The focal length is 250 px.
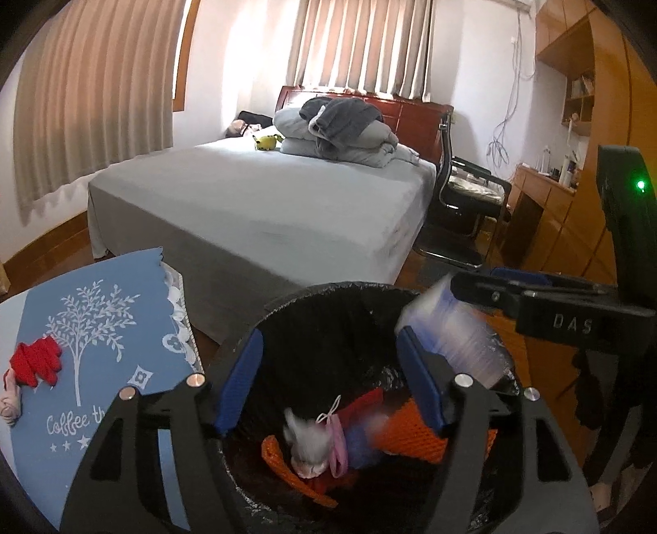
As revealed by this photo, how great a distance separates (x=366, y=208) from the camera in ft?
2.39

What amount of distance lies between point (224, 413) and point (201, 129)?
2844mm

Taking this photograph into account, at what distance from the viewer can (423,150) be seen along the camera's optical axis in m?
1.93

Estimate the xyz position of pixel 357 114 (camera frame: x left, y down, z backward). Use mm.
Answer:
(-146, -855, -1199)

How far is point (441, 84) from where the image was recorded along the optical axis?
1.66m

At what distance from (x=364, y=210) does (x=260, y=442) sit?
63.0 cm

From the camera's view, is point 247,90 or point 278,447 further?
point 247,90

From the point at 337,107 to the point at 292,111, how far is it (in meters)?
0.35

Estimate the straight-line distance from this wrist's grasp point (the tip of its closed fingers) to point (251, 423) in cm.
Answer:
17.3

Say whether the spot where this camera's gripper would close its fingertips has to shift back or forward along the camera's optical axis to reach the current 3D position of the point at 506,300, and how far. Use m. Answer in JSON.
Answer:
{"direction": "back", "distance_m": 0.022}

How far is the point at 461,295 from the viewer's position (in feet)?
0.46

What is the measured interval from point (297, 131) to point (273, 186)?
783 millimetres

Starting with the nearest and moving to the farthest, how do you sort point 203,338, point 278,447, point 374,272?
point 278,447 → point 374,272 → point 203,338

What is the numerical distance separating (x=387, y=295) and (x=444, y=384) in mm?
258

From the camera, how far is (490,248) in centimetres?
157.0

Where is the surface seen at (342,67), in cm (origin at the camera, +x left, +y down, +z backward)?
(-10.5, -196.7, -187.2)

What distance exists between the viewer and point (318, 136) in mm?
1270

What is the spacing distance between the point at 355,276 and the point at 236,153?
1263 mm

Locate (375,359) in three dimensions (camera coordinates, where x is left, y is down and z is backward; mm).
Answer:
(-64, 129, -346)

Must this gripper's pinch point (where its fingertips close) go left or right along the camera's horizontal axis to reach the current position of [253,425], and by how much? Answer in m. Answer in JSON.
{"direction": "left", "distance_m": 0.082}

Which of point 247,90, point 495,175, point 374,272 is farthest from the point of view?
point 247,90

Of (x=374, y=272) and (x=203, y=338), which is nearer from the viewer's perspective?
(x=374, y=272)

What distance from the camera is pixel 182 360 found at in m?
0.22

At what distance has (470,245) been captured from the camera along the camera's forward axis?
1786 millimetres

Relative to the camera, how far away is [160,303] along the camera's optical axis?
276 millimetres

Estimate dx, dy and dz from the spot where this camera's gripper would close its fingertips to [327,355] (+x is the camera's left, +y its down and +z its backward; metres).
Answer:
(0.005, 0.076, -0.185)

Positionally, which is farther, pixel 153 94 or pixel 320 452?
pixel 153 94
